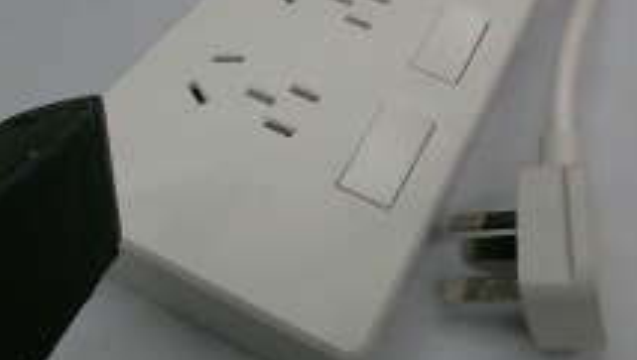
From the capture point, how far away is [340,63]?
172mm

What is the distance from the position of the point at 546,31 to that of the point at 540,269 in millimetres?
114

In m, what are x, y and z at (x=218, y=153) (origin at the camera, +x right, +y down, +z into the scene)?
(-0.023, -0.007, 0.156)

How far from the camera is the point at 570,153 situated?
156mm

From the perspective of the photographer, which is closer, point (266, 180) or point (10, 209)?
point (10, 209)

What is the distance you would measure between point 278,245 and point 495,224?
52mm

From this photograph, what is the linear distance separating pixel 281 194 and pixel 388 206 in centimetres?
2.5

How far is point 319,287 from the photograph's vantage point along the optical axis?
13.8cm

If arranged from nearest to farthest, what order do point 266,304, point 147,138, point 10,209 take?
point 10,209
point 266,304
point 147,138

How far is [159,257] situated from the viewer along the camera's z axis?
14.2 centimetres

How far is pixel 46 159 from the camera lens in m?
0.08

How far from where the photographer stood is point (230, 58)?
173 mm

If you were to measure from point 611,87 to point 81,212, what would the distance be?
0.577 ft

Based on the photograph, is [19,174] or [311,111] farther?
[311,111]

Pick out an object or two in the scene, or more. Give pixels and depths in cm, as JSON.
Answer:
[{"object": "strip", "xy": [349, 69], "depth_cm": 17.2}]

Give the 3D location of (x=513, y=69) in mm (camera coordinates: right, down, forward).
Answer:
(64, -36, 205)

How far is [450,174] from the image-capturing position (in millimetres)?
155

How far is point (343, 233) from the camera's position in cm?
14.5
